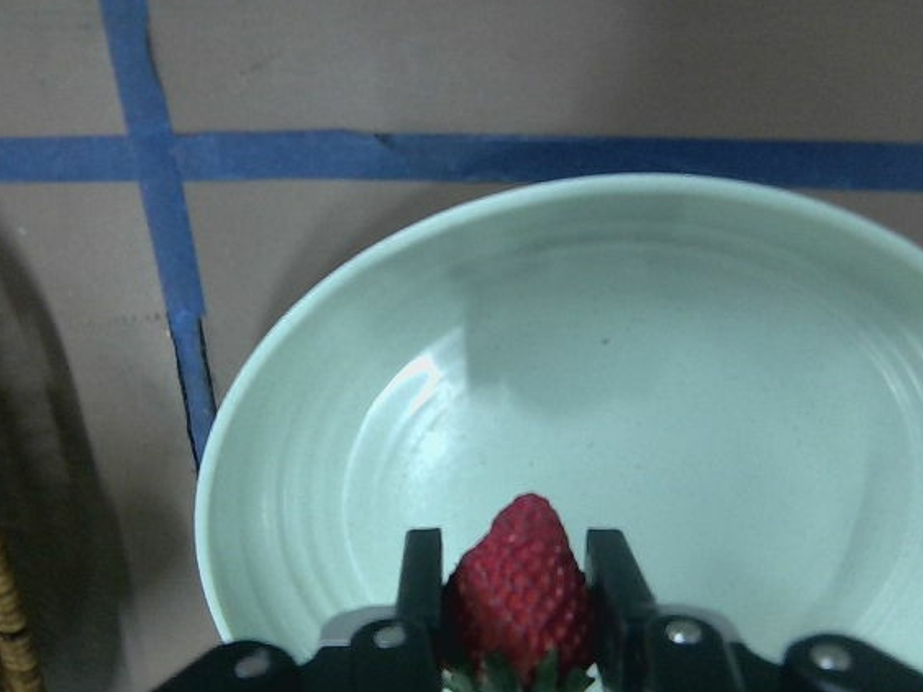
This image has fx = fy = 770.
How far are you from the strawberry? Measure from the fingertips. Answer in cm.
2.6 cm.

